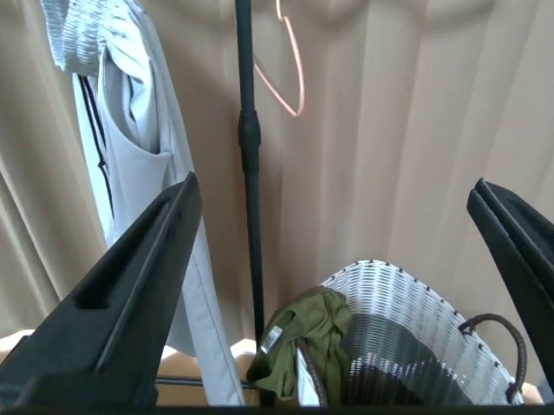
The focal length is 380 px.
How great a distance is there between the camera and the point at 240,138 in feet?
1.787

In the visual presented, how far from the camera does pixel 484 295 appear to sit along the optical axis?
86.8cm

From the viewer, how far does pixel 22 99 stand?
2.364ft

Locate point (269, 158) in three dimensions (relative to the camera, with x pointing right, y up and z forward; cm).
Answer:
(-1.2, 9.6, 73.6)

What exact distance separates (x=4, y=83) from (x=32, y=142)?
0.113 m

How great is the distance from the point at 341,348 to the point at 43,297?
0.736 m

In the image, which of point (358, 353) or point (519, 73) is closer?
point (519, 73)

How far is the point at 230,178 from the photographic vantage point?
0.779 m

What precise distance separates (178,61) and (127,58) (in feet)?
1.190

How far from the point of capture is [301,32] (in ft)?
1.939

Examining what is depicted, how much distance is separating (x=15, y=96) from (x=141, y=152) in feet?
1.782

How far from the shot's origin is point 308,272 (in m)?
0.888

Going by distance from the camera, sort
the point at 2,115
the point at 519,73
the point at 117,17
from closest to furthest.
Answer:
the point at 117,17
the point at 519,73
the point at 2,115

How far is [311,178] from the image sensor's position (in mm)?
742

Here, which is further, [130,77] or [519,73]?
[519,73]

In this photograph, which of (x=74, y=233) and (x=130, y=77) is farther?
(x=74, y=233)

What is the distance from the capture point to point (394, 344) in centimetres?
87.6

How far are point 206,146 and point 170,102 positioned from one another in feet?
1.244

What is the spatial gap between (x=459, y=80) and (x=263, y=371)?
61.5 centimetres

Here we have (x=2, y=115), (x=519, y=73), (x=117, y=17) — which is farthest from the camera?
(x=2, y=115)

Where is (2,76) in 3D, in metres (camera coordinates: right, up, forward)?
(-0.492, 0.237, 0.711)

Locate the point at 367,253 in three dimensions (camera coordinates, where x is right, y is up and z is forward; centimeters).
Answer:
(20.5, -10.3, 82.3)

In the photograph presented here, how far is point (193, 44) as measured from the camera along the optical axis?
24.84 inches
